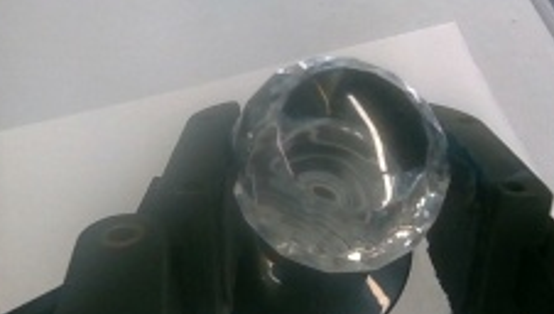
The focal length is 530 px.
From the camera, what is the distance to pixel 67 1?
16.4 centimetres

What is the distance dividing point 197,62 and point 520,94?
0.101 m

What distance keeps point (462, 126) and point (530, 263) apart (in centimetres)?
2.8

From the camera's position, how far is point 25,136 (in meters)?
0.146

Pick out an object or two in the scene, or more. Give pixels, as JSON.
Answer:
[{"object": "stamp", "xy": [339, 182]}]

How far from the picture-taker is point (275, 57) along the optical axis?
0.162 meters

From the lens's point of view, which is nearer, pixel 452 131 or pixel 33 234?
pixel 452 131

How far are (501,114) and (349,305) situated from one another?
8.6 centimetres

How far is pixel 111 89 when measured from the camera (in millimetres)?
153

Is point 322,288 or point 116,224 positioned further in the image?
point 322,288

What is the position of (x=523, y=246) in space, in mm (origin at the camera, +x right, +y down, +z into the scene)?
(36, 13, 77)

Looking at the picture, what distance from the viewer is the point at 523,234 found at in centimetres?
7.7

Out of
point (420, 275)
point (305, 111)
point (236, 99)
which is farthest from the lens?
point (236, 99)

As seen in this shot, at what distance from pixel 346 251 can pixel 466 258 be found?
0.062 feet

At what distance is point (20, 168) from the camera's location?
0.466ft

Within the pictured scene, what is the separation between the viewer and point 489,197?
7.7 cm

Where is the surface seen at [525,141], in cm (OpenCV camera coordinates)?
(7.5, -0.5, 15.8)

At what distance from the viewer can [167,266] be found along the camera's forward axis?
6.8 cm
